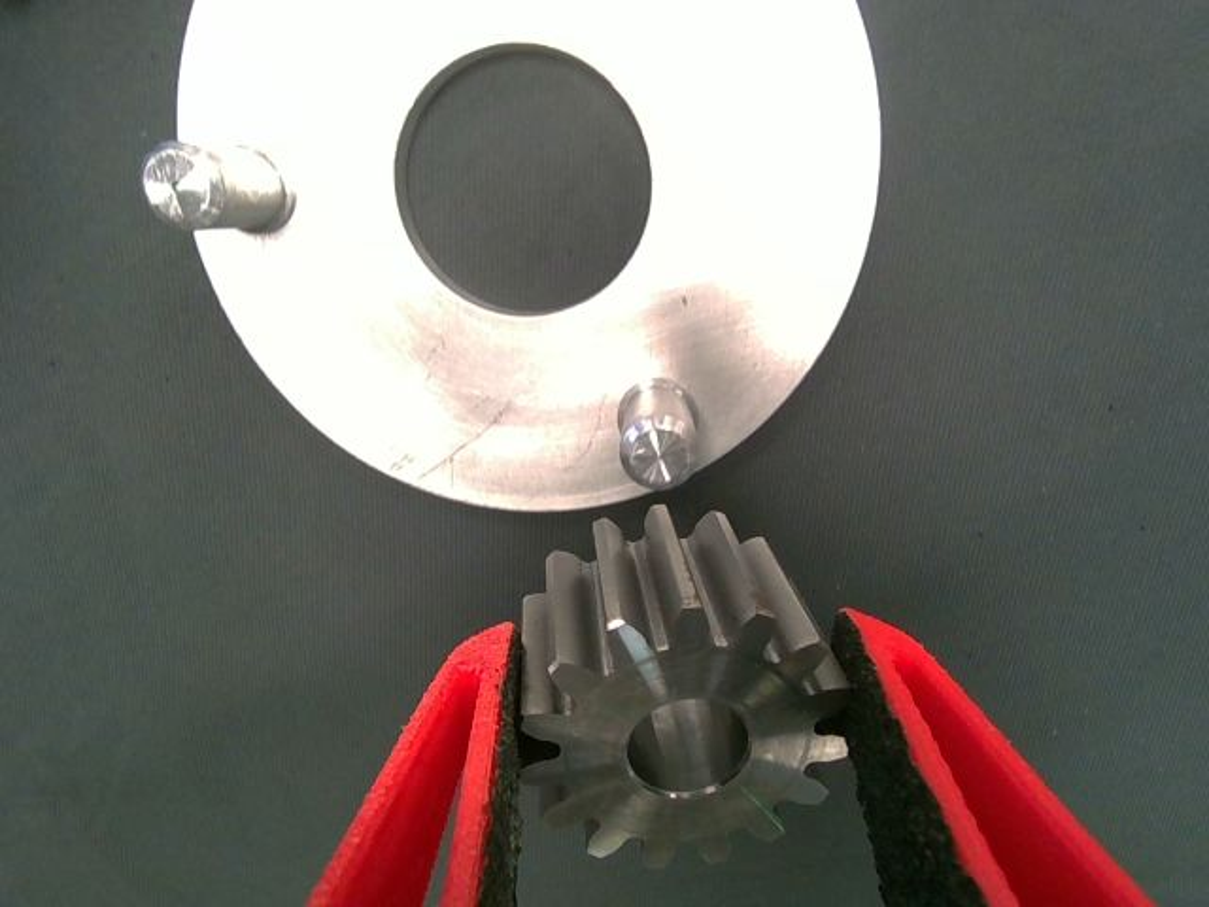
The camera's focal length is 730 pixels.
Can you estimate how wide the silver planetary gear actually is?
Around 3.8cm.
Tell me the distance from the camera to the silver planetary gear.
Around 8.3cm.
